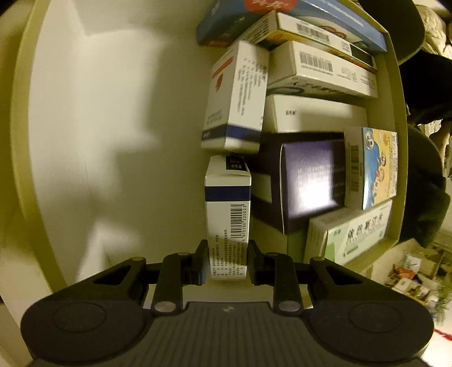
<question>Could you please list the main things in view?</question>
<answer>Several small cartons sit in a light-coloured open box, with a black gripper at the bottom edge and some blurry items outside the box.</answer>
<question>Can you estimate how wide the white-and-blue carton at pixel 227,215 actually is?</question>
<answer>0.025 meters</answer>
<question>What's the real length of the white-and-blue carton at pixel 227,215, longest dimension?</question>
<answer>0.085 meters</answer>
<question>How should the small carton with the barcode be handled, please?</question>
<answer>Grip it gently by its sides so that the thin cardboard is not crushed.</answer>
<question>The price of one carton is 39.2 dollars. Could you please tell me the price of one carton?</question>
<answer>39.2 dollars</answer>
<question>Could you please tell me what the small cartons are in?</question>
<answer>A light-coloured open box</answer>
